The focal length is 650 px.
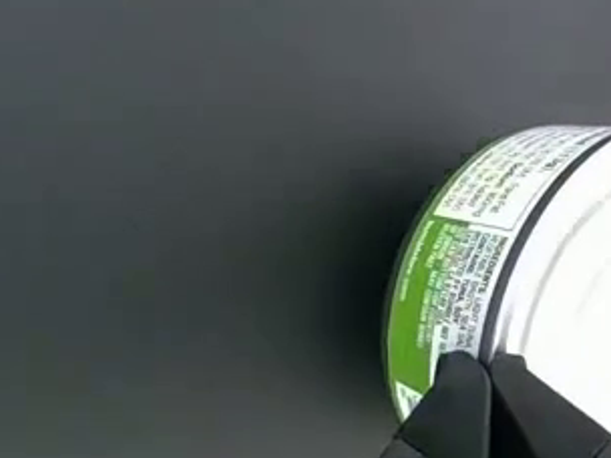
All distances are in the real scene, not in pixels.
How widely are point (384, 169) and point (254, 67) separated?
1.46 inches

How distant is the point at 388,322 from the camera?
0.407ft

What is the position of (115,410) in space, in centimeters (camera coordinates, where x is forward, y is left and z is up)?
(12.9, 3.6, -3.5)

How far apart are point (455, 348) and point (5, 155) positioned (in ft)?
0.269

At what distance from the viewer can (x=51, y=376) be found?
0.124m

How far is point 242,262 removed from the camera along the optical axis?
0.454ft

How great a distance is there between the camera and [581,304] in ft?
0.378

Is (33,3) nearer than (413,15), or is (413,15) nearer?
(33,3)

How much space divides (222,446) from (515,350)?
0.067 meters

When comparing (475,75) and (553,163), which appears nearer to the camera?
(553,163)

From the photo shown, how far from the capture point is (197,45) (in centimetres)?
13.2

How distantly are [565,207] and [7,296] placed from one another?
97mm

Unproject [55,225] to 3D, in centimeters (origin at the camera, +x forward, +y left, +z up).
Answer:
(12.3, 4.3, 0.0)

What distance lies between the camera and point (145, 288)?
0.427 ft

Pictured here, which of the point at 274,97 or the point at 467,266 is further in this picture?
the point at 274,97

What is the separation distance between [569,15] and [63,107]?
13.2cm

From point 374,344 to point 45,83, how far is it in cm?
8.6

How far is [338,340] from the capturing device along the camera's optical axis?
0.491 ft

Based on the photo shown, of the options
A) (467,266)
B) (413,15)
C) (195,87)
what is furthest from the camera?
(413,15)

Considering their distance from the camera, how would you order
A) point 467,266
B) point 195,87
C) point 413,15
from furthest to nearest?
point 413,15 → point 195,87 → point 467,266

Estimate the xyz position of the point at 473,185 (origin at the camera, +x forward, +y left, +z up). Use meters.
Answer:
(0.120, -0.032, 0.008)

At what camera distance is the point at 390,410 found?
6.21 inches

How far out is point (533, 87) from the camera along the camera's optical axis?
0.172 metres
